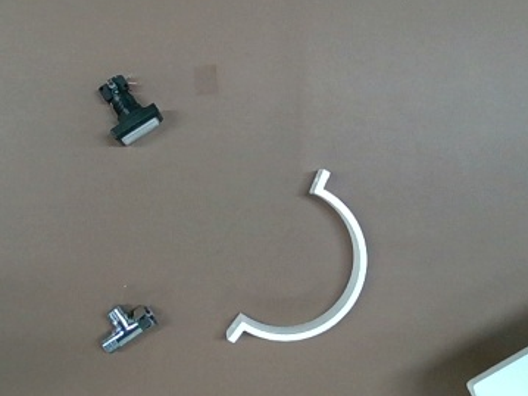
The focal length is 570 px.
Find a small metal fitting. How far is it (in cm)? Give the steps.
Location: (131, 324)
Edges: (114, 307), (133, 338)
Size in the image = √((133 − 114)² + (338 − 307)²) = 36 px
Physical size ≈ 3.6 cm
Distance from the camera = focal length × physical size / size in the image = 570 × 3.6 / 36 = 57.0 cm
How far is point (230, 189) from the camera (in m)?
0.578
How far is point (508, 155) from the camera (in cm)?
57.9
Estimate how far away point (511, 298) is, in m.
0.585
